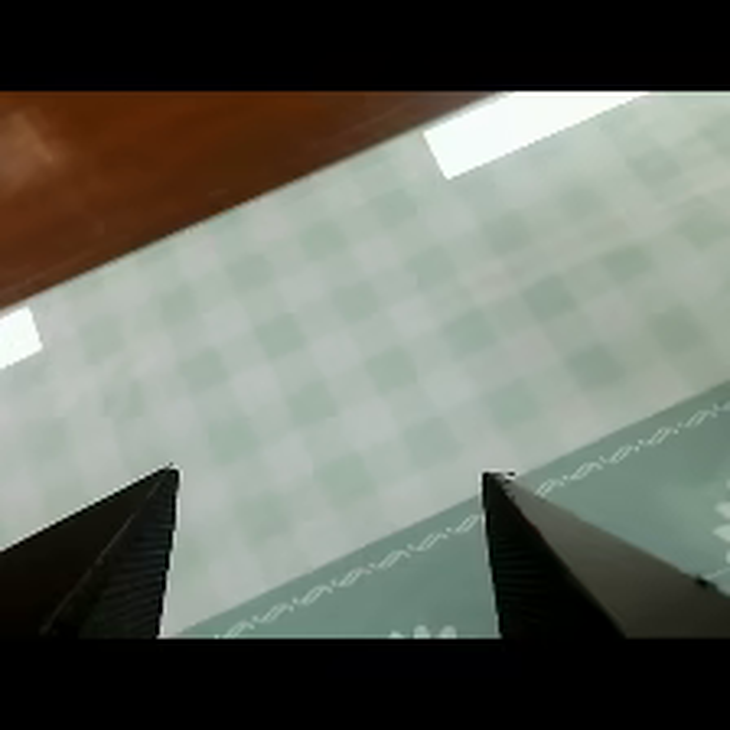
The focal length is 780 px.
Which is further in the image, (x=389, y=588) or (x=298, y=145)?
(x=298, y=145)

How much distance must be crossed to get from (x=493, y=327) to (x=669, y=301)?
0.156 metres

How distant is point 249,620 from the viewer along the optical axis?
632 millimetres

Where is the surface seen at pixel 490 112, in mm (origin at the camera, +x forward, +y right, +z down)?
(796, 153, -270)

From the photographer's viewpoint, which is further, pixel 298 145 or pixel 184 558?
pixel 298 145

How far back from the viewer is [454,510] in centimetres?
64.5

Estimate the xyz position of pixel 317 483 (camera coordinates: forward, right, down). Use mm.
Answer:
(669, -19, 91)

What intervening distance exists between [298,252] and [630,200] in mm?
319

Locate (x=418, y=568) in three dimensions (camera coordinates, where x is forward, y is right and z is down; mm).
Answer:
(630, 63, 154)

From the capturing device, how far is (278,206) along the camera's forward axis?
78.6 centimetres

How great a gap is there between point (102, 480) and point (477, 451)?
330mm

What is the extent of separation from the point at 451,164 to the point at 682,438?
1.119 ft

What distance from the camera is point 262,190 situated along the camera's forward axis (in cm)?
79.1

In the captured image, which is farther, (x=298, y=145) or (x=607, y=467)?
(x=298, y=145)

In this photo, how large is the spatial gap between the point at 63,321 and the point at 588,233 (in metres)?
0.510

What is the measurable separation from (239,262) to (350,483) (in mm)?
251

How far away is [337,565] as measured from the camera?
64.0 centimetres

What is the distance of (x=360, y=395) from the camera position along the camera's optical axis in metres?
0.695

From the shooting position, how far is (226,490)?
677mm

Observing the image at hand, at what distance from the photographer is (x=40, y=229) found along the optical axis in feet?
2.662

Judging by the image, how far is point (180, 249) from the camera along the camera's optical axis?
0.781 m
